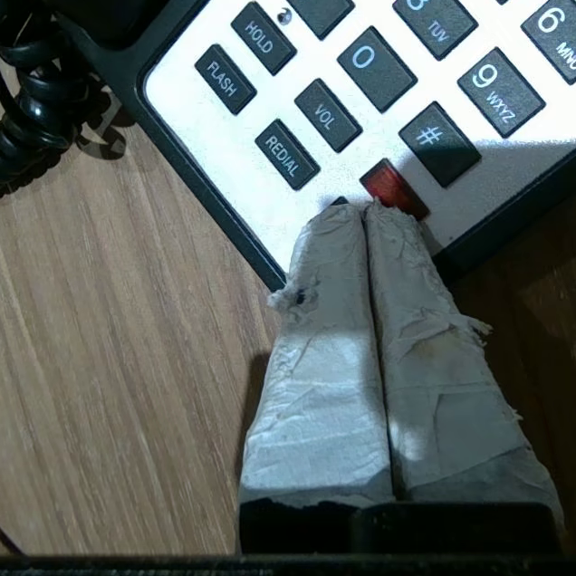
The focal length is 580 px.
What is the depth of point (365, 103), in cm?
12.2
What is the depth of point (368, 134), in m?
0.12
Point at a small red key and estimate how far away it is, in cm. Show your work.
Position in the image: (395, 187)
Edges: (372, 169), (412, 215)
Span in pixels = sqrt((412 - 372)^2 + (215 - 169)^2) = 61 px
True span ≈ 1.3 cm
Distance from the camera = focal length * true span / span in pixels = 580 * 1.3 / 61 = 12.4 cm
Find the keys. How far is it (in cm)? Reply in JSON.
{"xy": [437, 17], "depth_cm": 11.3}
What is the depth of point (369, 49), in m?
0.12
